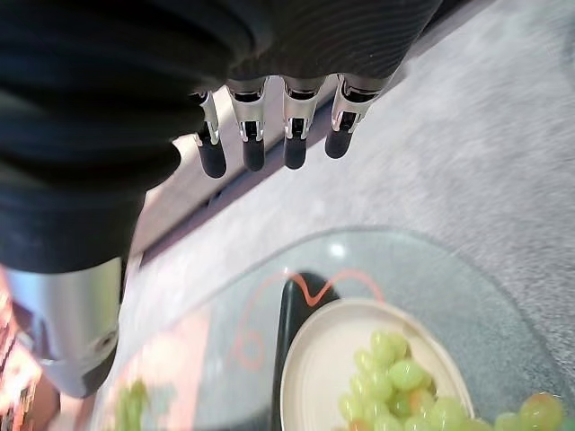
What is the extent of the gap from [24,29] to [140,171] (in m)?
0.028

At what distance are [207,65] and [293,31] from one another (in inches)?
1.01

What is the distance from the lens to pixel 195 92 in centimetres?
6.6

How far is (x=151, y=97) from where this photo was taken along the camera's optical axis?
5.5 cm

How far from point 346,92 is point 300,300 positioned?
0.355 m

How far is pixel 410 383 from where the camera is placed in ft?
0.896

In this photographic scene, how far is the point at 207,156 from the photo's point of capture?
16.7cm

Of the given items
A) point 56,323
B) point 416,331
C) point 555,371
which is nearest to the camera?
point 56,323

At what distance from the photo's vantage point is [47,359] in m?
0.066

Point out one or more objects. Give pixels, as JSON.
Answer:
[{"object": "grapes", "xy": [400, 381]}]

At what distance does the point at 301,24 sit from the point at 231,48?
21mm

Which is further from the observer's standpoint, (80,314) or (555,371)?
(555,371)

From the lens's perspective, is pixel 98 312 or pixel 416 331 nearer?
pixel 98 312

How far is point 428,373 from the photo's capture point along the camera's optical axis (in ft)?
0.882

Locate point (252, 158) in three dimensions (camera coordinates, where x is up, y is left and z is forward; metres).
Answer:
(0.044, 0.013, 0.175)

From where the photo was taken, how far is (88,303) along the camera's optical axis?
6.4cm

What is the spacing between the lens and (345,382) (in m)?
0.325

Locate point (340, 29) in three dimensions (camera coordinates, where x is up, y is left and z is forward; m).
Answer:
(0.053, -0.017, 0.075)
